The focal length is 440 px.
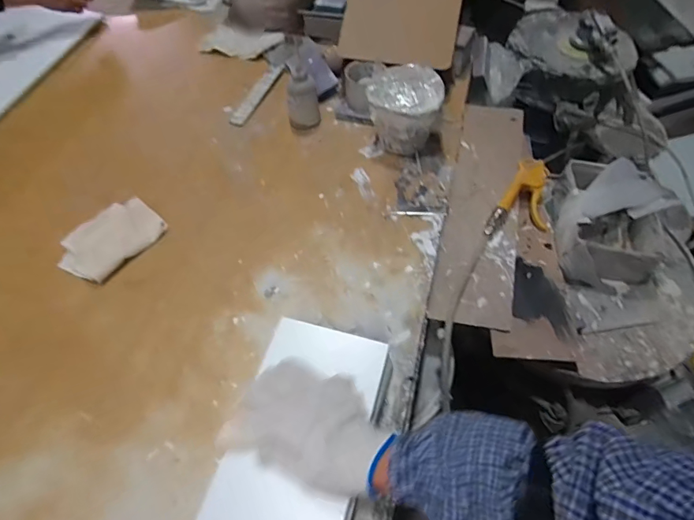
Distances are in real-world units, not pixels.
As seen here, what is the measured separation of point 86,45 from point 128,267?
70.0 cm

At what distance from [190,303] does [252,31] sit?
0.744m

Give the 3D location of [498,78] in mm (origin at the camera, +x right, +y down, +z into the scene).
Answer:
(368, -440, 1066)

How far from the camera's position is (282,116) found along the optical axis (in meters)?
0.909

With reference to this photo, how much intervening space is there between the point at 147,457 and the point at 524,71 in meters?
1.108

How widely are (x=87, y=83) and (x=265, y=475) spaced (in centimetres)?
88.2

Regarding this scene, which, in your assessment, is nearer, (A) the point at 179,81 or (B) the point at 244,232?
(B) the point at 244,232

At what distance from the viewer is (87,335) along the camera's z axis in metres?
0.648

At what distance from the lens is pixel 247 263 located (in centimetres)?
70.1

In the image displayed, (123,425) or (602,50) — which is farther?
(602,50)

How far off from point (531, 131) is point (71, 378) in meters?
1.184

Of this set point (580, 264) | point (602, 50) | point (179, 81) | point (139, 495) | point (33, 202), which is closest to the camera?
point (139, 495)

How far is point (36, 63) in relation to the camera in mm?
1008

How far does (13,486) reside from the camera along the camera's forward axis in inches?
20.77

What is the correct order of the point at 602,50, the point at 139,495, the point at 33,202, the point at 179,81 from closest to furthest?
the point at 139,495
the point at 33,202
the point at 179,81
the point at 602,50

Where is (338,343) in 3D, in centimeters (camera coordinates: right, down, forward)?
(-1.0, 10.5, 54.8)

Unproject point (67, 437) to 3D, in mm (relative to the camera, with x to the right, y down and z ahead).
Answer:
(-357, 227, 563)

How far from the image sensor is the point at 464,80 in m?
0.951

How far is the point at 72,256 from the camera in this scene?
700 millimetres

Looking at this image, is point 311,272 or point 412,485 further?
point 311,272

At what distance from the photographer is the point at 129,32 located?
1.092 meters

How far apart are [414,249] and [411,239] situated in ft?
0.070

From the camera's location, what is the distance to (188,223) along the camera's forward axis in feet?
2.446
